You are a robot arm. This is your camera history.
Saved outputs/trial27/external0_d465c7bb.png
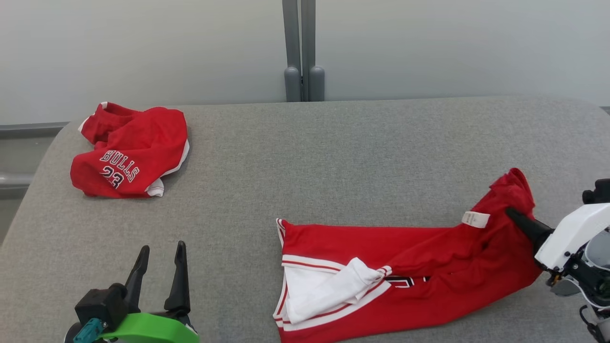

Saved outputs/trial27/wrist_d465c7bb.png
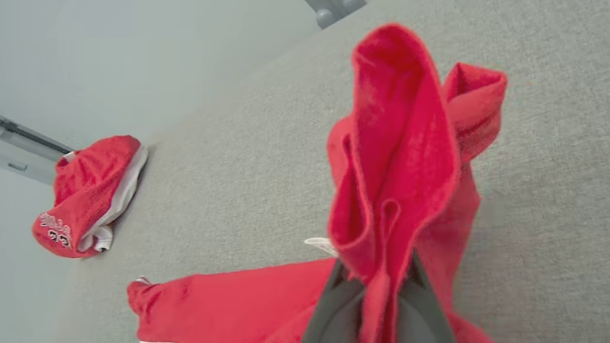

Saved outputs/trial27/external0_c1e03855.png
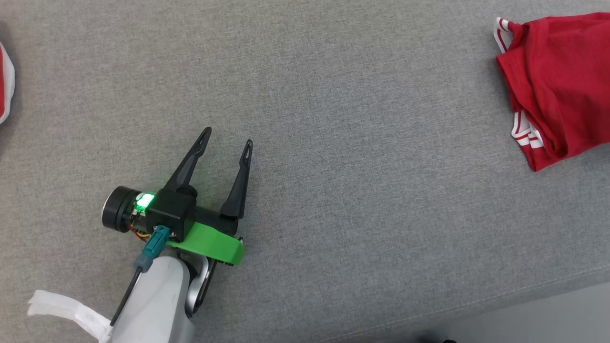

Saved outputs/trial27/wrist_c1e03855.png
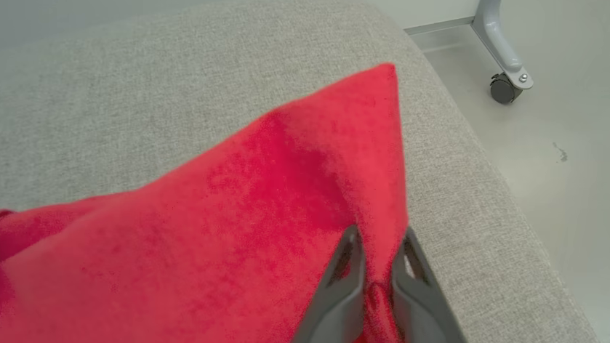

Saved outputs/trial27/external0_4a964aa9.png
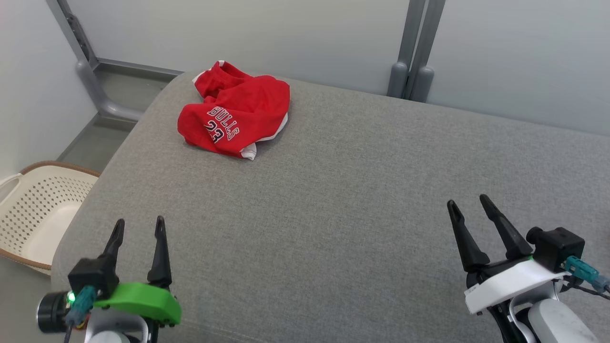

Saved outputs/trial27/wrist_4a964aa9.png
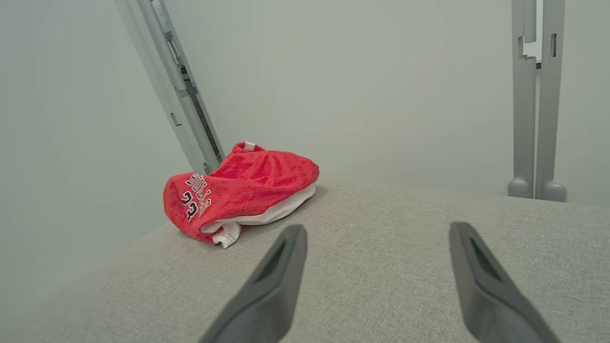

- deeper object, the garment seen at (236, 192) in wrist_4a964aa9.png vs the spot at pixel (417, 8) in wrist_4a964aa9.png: The spot at pixel (417, 8) in wrist_4a964aa9.png
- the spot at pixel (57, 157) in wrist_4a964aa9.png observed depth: 0.884 m
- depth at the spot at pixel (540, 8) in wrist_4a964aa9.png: 0.541 m
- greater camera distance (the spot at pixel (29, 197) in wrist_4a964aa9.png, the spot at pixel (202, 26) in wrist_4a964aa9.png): The spot at pixel (202, 26) in wrist_4a964aa9.png
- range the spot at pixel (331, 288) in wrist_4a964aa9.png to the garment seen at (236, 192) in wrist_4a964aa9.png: 0.189 m
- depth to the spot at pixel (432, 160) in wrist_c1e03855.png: 0.219 m
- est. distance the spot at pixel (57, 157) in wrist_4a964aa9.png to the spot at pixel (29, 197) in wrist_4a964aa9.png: 0.103 m
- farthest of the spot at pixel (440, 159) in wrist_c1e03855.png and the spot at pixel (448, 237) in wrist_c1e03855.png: The spot at pixel (440, 159) in wrist_c1e03855.png
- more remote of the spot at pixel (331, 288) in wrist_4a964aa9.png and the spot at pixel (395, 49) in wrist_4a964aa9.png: The spot at pixel (395, 49) in wrist_4a964aa9.png
